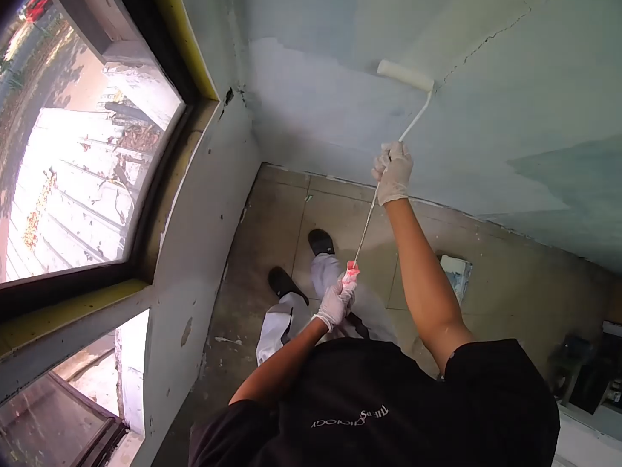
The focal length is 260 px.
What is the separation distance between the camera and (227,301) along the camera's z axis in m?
1.415

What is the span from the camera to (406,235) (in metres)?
0.456

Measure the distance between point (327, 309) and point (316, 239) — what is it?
0.904 metres

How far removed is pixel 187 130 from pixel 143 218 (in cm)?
25.0

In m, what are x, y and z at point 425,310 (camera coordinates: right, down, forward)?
(0.195, 0.133, 0.407)

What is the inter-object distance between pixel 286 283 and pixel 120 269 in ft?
3.107

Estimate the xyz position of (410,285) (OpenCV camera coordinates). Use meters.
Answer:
(0.177, 0.094, 0.441)

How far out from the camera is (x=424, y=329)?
0.401 metres

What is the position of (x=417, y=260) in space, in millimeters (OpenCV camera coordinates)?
(186, 47, 432)

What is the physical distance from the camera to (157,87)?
0.716m

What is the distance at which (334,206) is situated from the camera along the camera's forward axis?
150.1 cm

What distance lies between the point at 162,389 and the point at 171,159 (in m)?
0.813

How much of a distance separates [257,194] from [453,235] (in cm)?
126.5

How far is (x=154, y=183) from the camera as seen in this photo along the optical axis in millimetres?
550

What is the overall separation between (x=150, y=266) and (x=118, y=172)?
5.102 feet

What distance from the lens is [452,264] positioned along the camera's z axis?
154.5 cm

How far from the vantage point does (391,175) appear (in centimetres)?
46.3

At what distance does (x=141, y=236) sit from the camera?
1.817 feet
